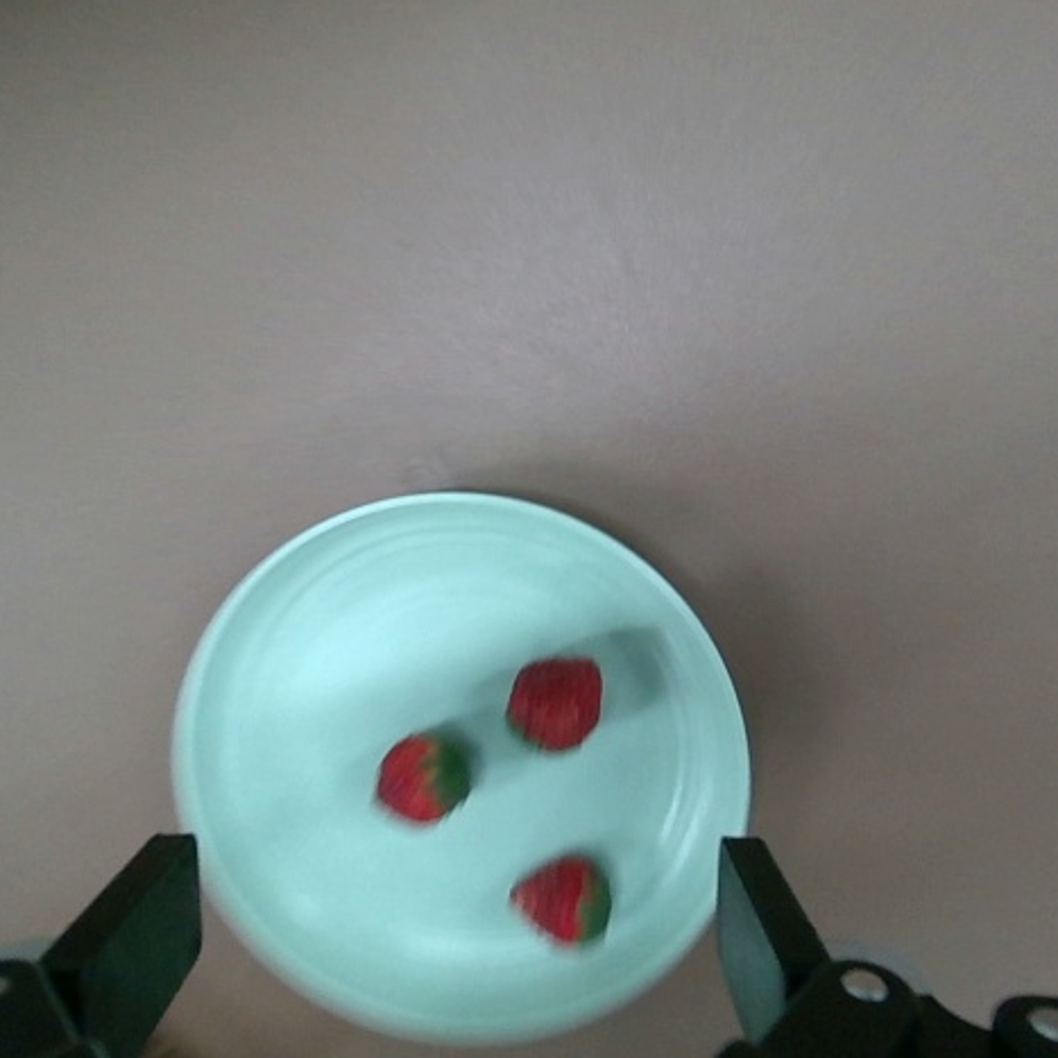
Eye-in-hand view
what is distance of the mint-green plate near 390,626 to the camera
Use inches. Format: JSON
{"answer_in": 12.4}
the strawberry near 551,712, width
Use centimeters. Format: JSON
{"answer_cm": 3.1}
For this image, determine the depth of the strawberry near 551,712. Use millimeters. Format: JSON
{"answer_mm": 293}
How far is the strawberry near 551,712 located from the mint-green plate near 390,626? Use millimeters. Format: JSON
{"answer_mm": 66}
